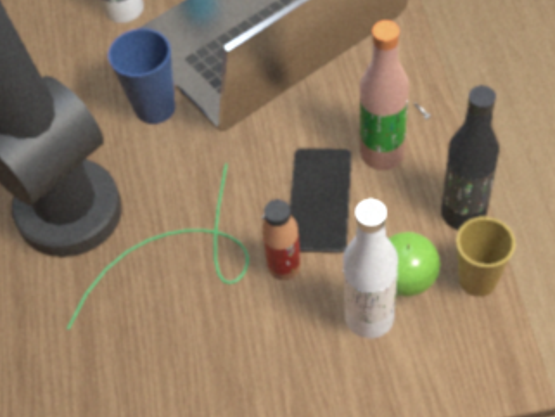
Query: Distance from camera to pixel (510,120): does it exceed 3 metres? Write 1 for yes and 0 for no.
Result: 0
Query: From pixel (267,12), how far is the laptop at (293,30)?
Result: about 0.23 metres
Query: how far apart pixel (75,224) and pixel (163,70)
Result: about 0.23 metres
